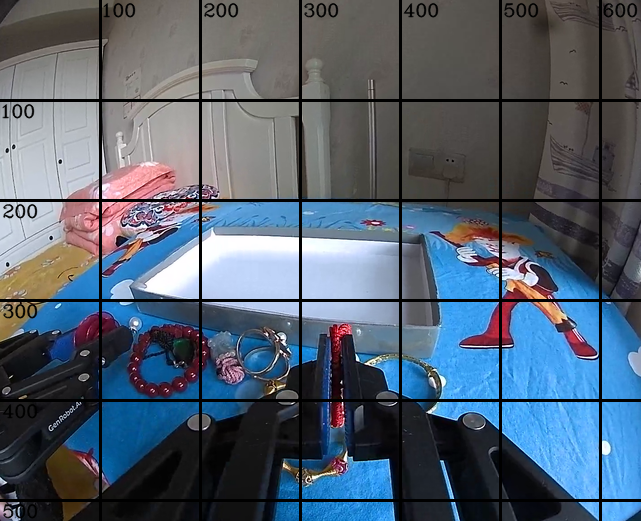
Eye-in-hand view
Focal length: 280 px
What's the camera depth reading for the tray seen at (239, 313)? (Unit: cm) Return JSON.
{"value_cm": 20.6}
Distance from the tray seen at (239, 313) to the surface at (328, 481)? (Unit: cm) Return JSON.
{"value_cm": 13.7}
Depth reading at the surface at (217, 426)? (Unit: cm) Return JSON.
{"value_cm": 6.0}
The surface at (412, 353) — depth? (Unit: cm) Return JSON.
{"value_cm": 18.5}
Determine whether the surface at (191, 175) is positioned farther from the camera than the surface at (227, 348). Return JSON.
{"value": true}
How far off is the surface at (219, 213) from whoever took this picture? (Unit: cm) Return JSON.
{"value_cm": 54.3}
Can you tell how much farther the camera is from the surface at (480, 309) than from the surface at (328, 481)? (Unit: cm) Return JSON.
{"value_cm": 12.0}
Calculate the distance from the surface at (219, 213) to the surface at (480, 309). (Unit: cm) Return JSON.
{"value_cm": 49.8}
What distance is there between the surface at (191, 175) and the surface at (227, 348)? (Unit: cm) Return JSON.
{"value_cm": 121.8}
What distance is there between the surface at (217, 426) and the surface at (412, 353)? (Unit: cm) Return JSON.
{"value_cm": 15.9}
